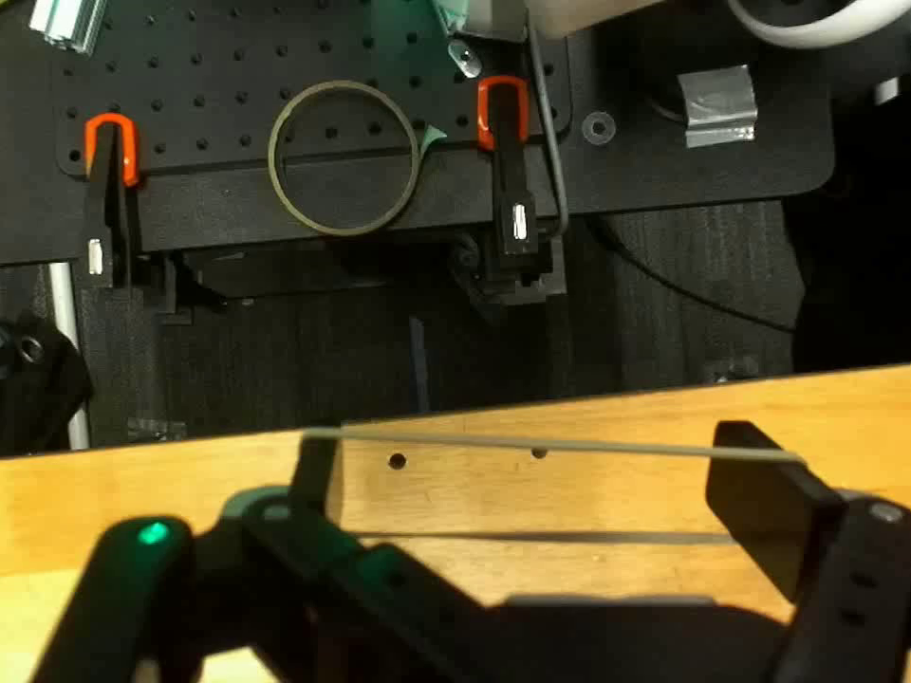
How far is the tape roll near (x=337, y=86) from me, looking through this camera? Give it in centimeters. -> 44.6
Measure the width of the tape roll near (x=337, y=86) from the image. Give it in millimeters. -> 101
